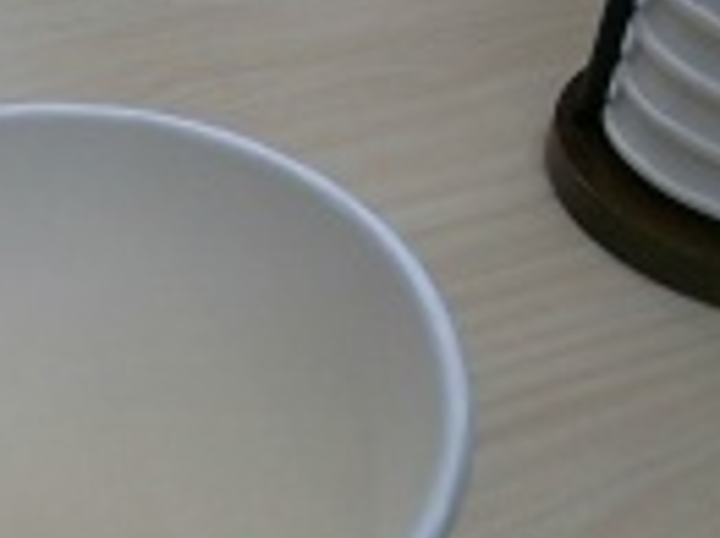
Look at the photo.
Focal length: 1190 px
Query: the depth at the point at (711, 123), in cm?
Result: Its depth is about 29 centimeters.
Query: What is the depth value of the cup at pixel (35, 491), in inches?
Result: It's 7 inches away.
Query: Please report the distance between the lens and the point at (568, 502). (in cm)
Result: Close to 24 centimeters.
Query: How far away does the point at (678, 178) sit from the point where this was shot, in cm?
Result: Approximately 30 centimeters.
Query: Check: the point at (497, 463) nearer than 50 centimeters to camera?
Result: yes
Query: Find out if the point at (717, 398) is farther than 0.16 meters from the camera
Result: yes
